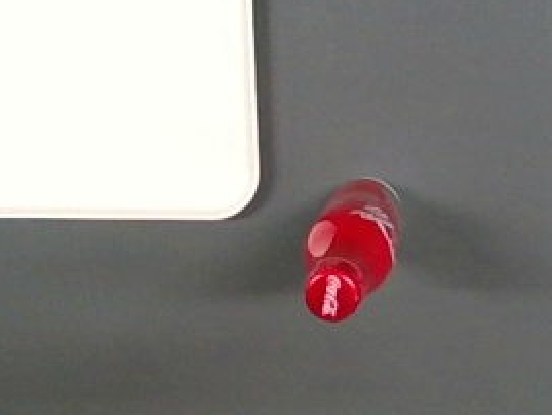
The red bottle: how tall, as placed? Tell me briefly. Its top is 183 mm up.
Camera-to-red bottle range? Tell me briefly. Roughly 420 mm from the viewpoint.
